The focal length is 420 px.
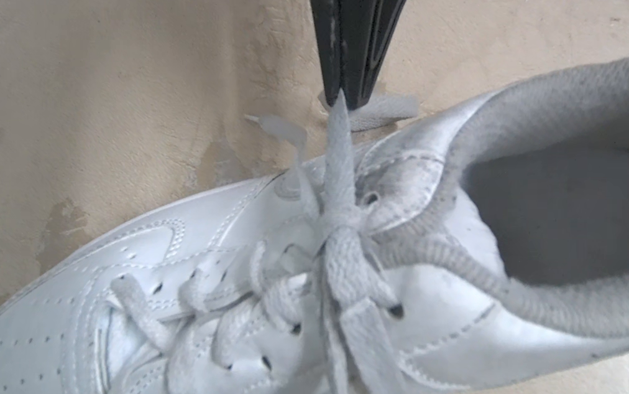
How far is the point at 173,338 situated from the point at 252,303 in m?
0.031

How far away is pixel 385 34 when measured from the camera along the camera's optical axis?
5.17 inches

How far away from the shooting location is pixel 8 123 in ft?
0.803

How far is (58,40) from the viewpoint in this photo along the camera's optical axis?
0.834ft

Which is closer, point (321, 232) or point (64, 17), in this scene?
point (321, 232)

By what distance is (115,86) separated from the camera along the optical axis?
24.0 cm

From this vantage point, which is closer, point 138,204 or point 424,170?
point 424,170

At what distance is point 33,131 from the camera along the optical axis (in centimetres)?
24.1

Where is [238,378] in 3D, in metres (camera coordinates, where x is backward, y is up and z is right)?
(-0.110, -0.044, -0.019)

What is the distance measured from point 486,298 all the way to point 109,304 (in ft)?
0.369

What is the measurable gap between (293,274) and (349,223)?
0.020 metres

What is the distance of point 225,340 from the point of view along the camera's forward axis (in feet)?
0.349

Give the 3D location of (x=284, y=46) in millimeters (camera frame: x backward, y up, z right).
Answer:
(-230, 76, -15)

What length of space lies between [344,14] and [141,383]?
0.111 m

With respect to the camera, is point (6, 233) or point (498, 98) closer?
point (498, 98)

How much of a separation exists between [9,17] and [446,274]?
300 millimetres

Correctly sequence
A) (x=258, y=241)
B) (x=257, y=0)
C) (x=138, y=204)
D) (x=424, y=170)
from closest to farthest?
(x=424, y=170) < (x=258, y=241) < (x=138, y=204) < (x=257, y=0)

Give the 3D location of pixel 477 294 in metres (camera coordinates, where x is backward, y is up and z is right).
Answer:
(-0.080, -0.018, 0.032)

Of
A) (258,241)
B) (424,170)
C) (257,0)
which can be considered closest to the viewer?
(424,170)

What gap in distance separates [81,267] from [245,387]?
0.083 metres

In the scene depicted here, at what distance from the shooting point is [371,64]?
0.417 ft

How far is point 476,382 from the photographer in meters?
0.100

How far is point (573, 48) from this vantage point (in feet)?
0.666
